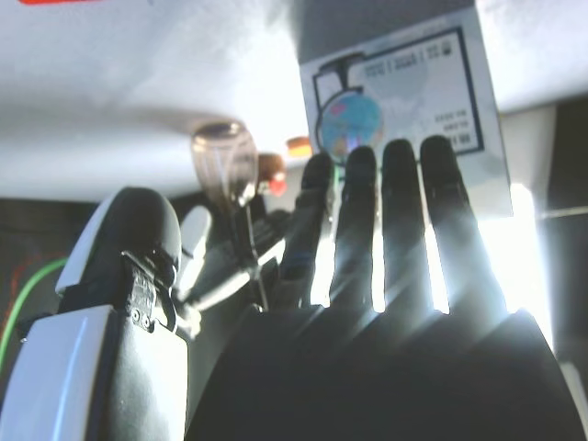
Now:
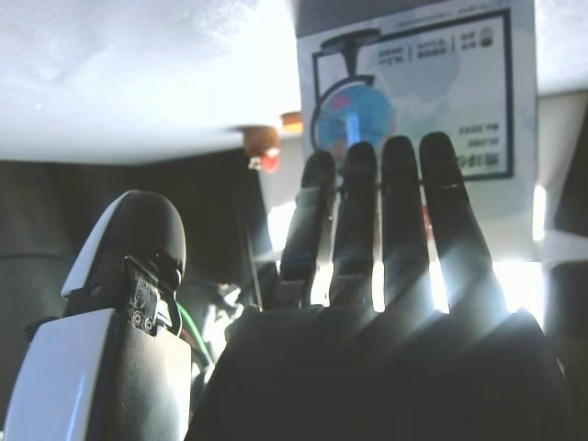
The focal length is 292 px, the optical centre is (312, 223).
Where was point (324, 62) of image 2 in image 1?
[322, 80]
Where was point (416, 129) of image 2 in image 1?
[401, 123]
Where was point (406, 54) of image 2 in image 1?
[386, 67]
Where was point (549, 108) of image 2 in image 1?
[527, 119]
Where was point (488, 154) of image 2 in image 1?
[461, 134]
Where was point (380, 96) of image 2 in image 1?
[370, 101]
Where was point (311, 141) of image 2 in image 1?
[317, 143]
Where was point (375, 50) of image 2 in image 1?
[362, 67]
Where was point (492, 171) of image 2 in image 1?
[466, 146]
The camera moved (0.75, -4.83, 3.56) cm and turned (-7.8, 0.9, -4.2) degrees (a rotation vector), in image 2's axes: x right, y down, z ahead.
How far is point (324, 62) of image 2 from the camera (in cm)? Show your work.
Same point in image 1: (322, 80)
Lens distortion: small
With the camera's turn undone = (322, 80) rotated by (7.8, -0.9, 4.2) degrees = (331, 28)
Shift in y = 28 - 62 = -34 px
Pixels from centre = 28 - 223 = -195 px
Depth = (focal length × move down - pixels from centre × move ahead) / shift = (292 × (-4.83) - (-195) × 3.56) / (-34) = (-1410.36 - (-694.2)) / (-34) = -716.16 / (-34) = 21.1 cm
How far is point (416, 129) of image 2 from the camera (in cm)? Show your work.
Same point in image 1: (401, 123)
Lens distortion: small
With the camera's turn undone = (401, 123) rotated by (7.8, -0.9, 4.2) degrees = (410, 84)
Shift in y = 84 - 129 = -45 px
Pixels from centre = 84 - 223 = -139 px
Depth = (focal length × move down - pixels from centre × move ahead) / shift = (292 × (-4.83) - (-139) × 3.56) / (-45) = (-1410.36 - (-494.84)) / (-45) = -915.52 / (-45) = 20.3 cm
